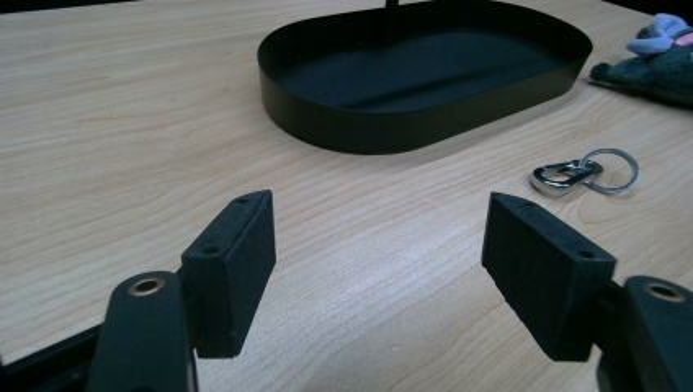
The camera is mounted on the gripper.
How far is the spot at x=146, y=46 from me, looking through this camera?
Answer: Roughly 31 centimeters
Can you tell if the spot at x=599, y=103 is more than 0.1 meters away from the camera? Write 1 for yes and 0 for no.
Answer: 1
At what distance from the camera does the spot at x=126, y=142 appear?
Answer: Roughly 22 centimeters
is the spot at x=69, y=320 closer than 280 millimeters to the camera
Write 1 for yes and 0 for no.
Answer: 1
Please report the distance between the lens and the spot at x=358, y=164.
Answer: Roughly 22 centimeters
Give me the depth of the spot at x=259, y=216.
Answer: Roughly 9 centimeters
